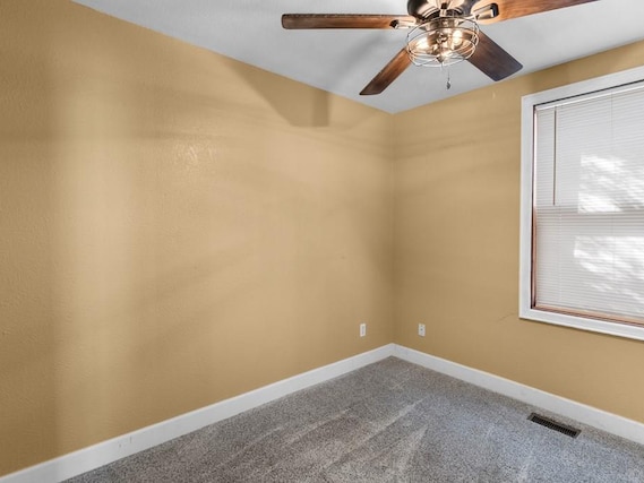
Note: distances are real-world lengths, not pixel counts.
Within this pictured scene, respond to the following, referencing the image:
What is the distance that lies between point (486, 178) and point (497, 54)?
1342 mm

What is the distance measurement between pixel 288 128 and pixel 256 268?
1.14 m

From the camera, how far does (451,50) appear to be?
4.91ft

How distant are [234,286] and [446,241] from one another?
1897 mm

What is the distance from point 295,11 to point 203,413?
2.52 m

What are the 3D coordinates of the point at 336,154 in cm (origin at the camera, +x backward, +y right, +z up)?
(-307, 14, 78)

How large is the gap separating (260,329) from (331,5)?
214 cm

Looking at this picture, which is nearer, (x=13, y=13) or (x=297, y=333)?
(x=13, y=13)

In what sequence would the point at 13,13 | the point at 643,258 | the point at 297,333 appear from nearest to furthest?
the point at 13,13 < the point at 643,258 < the point at 297,333

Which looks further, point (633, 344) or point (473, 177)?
point (473, 177)

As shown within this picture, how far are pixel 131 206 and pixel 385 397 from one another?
7.38 ft

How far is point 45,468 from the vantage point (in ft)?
5.93

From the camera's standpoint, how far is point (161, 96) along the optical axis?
2.15 meters

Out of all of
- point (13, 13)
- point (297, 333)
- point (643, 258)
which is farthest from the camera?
point (297, 333)

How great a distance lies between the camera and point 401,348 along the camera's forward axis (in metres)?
3.46

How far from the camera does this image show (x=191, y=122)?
7.41 ft

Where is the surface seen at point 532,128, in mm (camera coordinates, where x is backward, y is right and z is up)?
(-2505, 1586, 851)

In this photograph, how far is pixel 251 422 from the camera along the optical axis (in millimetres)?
2365

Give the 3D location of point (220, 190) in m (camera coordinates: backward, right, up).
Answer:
(-2.39, -0.70, 0.35)

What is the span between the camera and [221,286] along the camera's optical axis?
94.4 inches

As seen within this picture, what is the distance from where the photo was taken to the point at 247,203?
2.52 metres

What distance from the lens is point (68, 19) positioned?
1.85 metres
